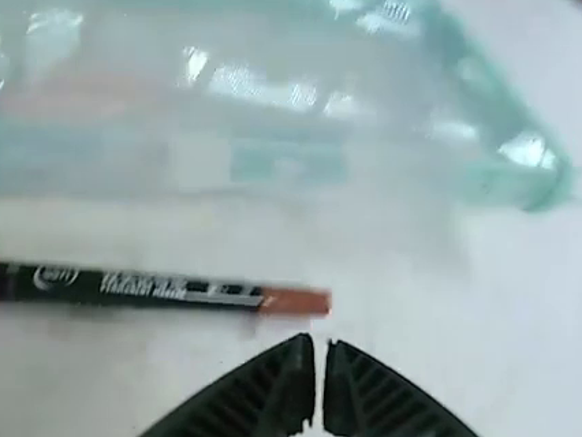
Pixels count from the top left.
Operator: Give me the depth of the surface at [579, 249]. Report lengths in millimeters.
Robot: about 332 millimeters
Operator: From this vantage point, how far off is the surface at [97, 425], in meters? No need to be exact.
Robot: about 0.20 meters
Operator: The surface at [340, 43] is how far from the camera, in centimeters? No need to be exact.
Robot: about 32 centimeters
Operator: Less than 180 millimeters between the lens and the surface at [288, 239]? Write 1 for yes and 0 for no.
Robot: 0
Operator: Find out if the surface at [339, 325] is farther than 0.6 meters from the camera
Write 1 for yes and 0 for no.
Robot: 0
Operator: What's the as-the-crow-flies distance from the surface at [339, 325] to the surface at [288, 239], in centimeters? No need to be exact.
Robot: about 4 centimeters
